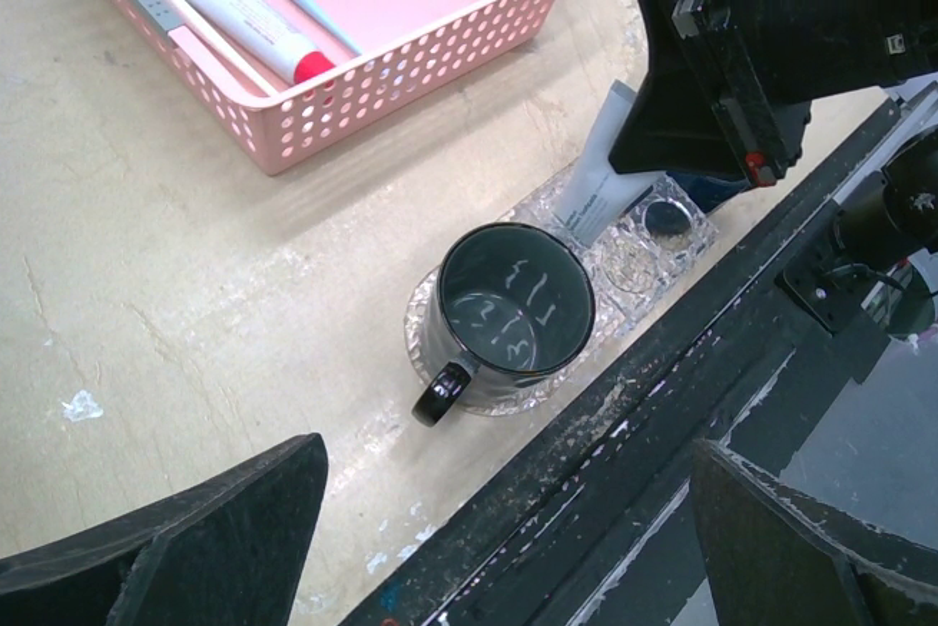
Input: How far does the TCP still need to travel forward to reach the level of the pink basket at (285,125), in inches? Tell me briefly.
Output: 10.3 inches.
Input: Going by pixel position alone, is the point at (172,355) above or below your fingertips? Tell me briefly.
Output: In the camera image, the point at (172,355) is above the fingertips.
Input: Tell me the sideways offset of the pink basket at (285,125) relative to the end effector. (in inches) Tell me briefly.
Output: Best guess: 5.6 inches to the left.
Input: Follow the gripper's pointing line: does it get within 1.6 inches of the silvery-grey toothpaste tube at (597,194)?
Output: No.
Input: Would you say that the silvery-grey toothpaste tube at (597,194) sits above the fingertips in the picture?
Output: Yes.
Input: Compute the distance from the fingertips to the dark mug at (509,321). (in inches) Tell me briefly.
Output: Estimated at 10.6 inches.
